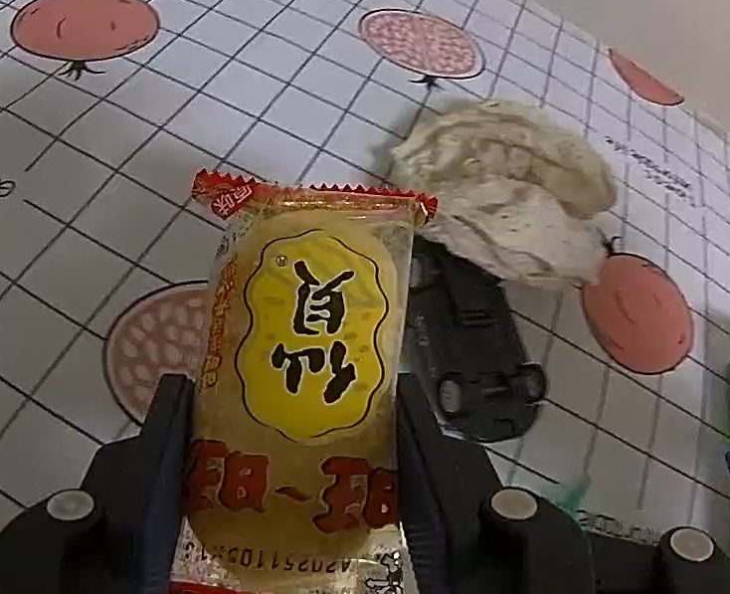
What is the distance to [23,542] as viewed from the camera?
65 mm

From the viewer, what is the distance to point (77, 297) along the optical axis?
0.594ft

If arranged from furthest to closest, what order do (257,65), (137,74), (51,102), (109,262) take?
1. (257,65)
2. (137,74)
3. (51,102)
4. (109,262)

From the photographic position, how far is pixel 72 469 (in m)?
0.155

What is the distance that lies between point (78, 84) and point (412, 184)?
0.476 feet

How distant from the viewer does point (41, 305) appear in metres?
0.175

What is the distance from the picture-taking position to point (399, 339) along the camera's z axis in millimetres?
119

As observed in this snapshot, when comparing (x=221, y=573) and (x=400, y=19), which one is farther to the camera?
(x=400, y=19)

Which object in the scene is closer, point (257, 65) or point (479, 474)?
point (479, 474)

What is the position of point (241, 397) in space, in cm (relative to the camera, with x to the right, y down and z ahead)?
(-2.2, 1.8, 10.7)

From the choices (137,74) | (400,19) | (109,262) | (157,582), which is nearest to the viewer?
(157,582)

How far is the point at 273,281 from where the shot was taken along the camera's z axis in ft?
0.379

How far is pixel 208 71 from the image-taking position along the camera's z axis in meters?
0.251

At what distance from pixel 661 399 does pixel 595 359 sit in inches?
1.51

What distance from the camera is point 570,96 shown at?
12.99 inches

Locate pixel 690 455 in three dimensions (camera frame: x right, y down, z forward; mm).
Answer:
(139, 69, 228)

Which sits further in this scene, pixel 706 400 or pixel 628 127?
pixel 628 127

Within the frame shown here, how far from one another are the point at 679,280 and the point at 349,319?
231 mm

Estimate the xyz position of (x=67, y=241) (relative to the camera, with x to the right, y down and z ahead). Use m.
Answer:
(-0.101, -0.018, 0.190)

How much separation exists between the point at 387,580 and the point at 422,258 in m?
0.117

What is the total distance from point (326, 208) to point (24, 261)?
0.386 ft

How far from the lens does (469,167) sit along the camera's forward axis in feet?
0.751

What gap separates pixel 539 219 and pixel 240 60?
155mm
